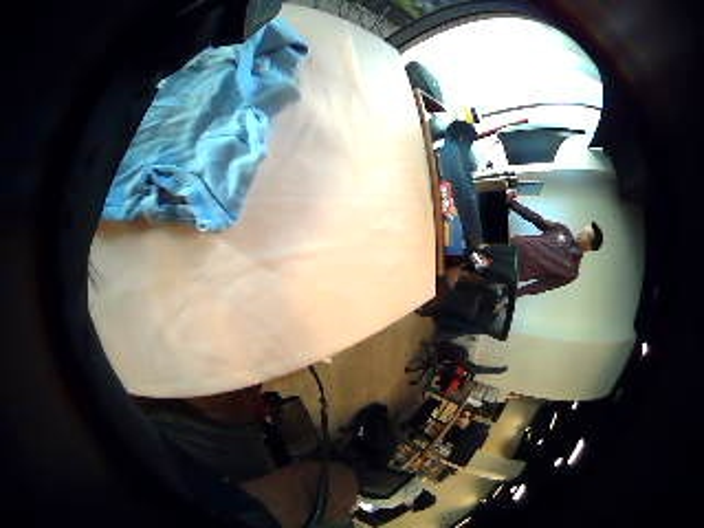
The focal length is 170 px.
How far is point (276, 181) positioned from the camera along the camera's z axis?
0.596 feet

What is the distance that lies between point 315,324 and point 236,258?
13.0 cm

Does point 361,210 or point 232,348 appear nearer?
point 232,348

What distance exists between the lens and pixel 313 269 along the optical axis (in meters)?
0.21

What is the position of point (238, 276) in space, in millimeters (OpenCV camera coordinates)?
(-122, 37, 153)

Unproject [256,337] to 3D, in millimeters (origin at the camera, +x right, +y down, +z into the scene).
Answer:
(-113, 111, 159)

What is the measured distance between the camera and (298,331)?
193mm

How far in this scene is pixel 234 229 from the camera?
0.15 m

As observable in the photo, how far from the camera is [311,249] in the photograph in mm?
210

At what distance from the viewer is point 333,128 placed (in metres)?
0.23

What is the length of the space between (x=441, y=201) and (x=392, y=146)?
19.7 cm

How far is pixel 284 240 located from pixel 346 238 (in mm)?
89

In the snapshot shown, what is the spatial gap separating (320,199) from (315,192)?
0.01m

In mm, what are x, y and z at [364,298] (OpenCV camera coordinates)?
(14, 93, 265)

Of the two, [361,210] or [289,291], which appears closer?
[289,291]

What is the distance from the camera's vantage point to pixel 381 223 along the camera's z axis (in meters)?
0.29

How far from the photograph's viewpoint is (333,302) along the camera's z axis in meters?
0.23

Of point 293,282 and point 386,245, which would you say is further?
point 386,245

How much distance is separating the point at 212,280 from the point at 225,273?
1.6 centimetres

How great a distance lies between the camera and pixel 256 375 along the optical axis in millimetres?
151

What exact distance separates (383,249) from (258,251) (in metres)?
0.20
